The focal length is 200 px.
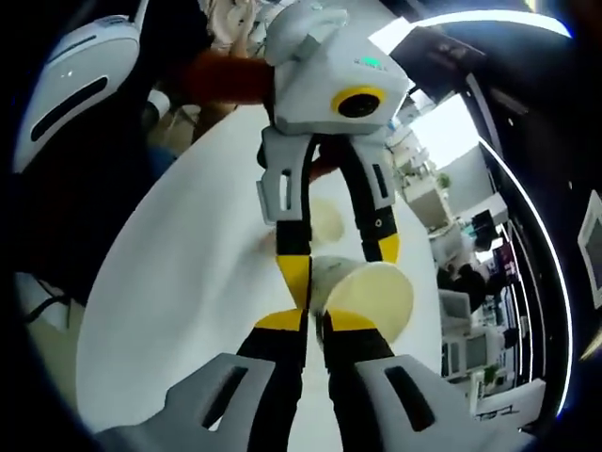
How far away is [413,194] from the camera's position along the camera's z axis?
3709mm

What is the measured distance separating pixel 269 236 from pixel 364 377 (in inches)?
12.40

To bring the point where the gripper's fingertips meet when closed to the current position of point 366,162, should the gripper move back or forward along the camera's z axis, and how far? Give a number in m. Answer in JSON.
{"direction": "forward", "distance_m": 0.020}

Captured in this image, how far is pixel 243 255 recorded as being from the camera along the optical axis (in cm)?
29.6

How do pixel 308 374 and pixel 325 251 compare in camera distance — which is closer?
pixel 308 374

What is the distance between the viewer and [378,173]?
15.2 centimetres

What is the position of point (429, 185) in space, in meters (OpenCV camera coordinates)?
(2.345, -0.688, 3.489)

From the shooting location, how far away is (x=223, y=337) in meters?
0.217

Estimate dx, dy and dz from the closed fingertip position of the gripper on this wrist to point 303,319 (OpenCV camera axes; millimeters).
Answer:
(-16, -2, -30)

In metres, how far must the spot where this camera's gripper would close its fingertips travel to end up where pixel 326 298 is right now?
0.016

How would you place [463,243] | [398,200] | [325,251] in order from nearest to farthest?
[325,251], [398,200], [463,243]

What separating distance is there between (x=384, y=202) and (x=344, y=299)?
0.085 meters

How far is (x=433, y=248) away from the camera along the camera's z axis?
2.225m

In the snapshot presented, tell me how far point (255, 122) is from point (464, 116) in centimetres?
586.1

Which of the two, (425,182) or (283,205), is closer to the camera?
(283,205)

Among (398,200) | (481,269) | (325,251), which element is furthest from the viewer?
(481,269)

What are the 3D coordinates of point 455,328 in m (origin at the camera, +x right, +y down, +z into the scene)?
(1.647, 1.255, 1.599)

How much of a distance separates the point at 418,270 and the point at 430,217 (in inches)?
141.10

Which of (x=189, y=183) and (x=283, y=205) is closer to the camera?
(x=283, y=205)

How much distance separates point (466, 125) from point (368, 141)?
6.098 meters

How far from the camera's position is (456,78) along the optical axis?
1.536ft

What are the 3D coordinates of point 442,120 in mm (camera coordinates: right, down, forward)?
(3424, -2617, 3967)

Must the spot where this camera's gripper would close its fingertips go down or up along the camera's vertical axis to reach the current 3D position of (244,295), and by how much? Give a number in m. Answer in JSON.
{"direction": "down", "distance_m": 0.057}

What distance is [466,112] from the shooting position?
3.556m

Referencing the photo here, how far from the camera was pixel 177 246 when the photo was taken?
0.228 metres

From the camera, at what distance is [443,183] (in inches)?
147.07

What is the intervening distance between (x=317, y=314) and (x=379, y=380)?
75mm
